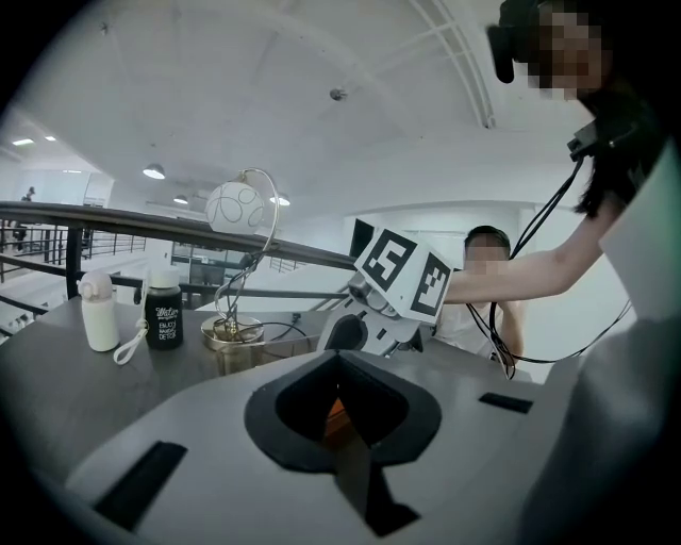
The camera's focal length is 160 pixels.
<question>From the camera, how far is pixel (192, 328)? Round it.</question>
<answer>Seen from the camera, pixel (192, 328) lies at a depth of 30 centimetres.</answer>
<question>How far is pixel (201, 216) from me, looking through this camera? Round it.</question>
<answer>Pixel (201, 216) lies at roughly 458 centimetres from the camera.</answer>
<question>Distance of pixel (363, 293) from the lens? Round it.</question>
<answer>Pixel (363, 293) appears at a camera distance of 18 centimetres.</answer>
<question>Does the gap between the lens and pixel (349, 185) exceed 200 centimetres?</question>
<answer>Yes.</answer>
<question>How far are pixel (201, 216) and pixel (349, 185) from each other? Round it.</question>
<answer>The real-world distance between pixel (201, 216) and pixel (349, 185) is approximately 526 centimetres.</answer>
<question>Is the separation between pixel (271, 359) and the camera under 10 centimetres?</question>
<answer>No.</answer>
